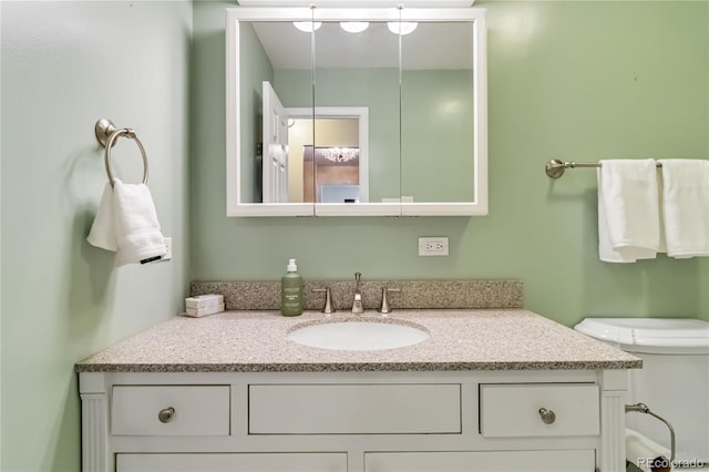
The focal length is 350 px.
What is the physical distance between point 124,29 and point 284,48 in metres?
0.55

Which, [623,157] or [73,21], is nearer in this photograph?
[73,21]

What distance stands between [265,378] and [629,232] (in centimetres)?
133

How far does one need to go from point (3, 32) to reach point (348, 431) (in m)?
1.05

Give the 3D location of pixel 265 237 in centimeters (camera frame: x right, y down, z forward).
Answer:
(-36, 1, 143)

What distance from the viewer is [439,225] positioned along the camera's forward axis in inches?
56.3

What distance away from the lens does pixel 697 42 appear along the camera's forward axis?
56.6 inches

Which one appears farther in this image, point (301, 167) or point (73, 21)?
point (301, 167)

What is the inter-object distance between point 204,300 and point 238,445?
0.60 m

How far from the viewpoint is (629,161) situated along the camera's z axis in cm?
132

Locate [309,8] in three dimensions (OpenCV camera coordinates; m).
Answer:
(-0.17, -0.88, 1.36)

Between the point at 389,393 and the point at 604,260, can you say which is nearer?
the point at 389,393

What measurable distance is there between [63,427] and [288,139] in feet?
3.47

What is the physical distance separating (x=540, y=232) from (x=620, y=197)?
0.29 meters

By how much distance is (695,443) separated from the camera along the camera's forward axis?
3.81 ft

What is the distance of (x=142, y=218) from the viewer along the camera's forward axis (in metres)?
0.88

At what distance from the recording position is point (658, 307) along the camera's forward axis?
4.69ft

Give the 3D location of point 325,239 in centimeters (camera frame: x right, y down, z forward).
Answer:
(-12, 2, 143)

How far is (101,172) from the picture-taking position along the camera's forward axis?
0.90m

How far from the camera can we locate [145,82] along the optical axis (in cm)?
110

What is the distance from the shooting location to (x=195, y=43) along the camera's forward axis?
143 cm
